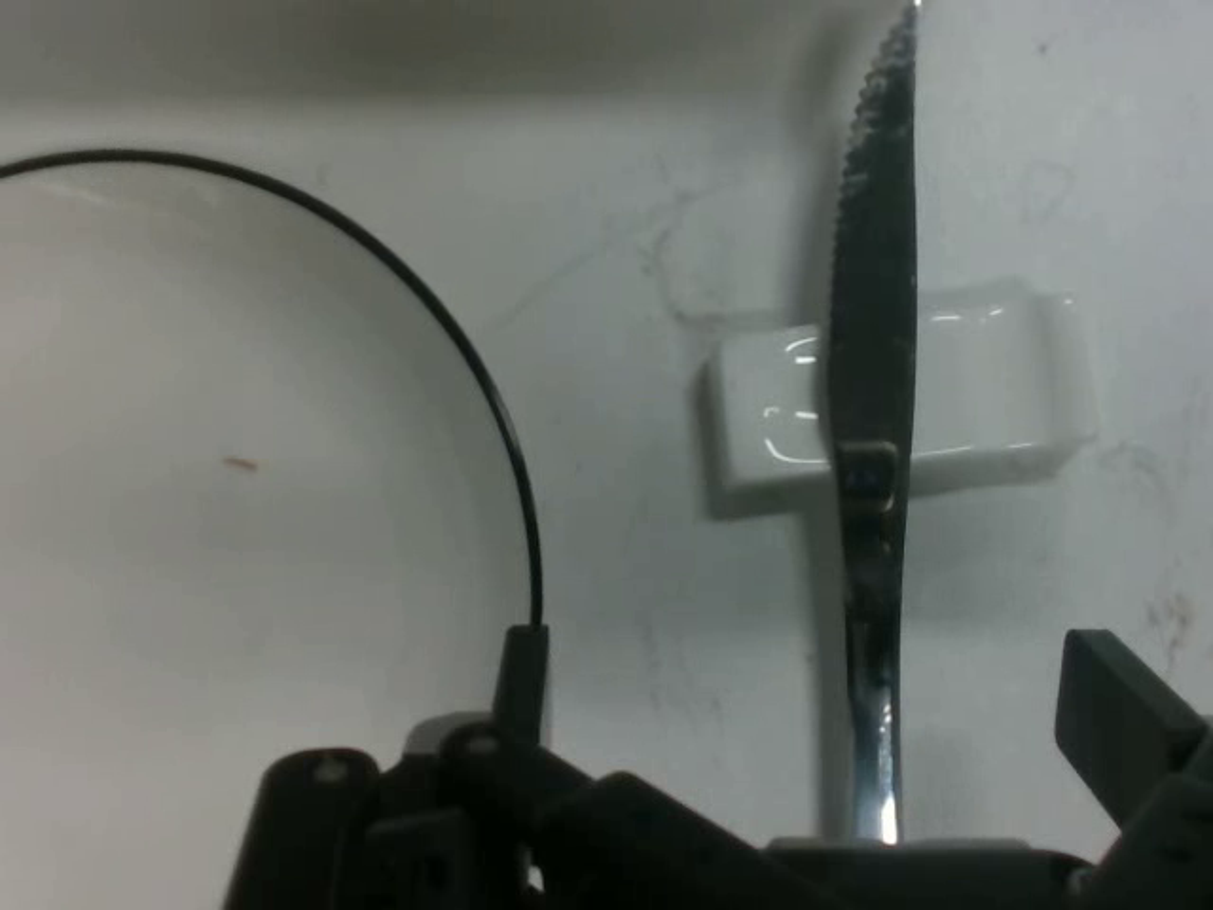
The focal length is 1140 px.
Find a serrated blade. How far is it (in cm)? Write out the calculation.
Pixel: (874, 294)
Opposite edges: (828, 420), (912, 423)
Size in the image = √((912 − 828)² + (423 − 420)²) = 84 px
Physical size ≈ 1.6 cm
Distance = focal length × physical size ÷ size in the image = 1140 × 1.6 ÷ 84 = 21.7 cm
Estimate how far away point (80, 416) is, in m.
0.251
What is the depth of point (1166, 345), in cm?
23.7
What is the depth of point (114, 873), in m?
0.238
